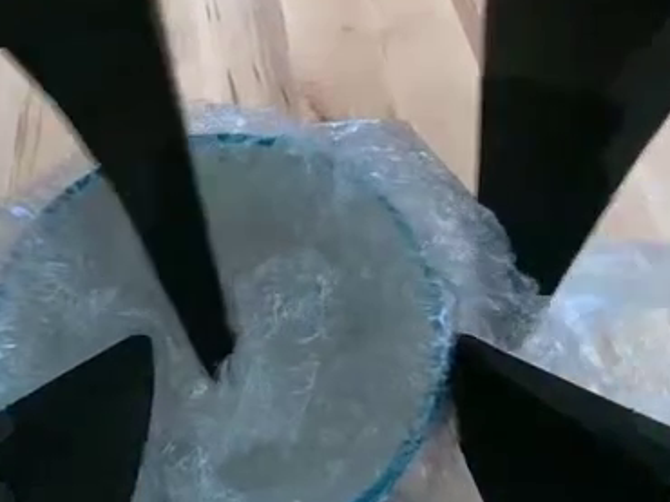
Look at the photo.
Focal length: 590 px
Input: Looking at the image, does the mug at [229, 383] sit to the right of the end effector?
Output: No.
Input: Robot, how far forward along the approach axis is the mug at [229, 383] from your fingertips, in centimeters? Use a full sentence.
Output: The fingertips would draw level with the mug at [229, 383] after a forward move of 1.1 centimeters.
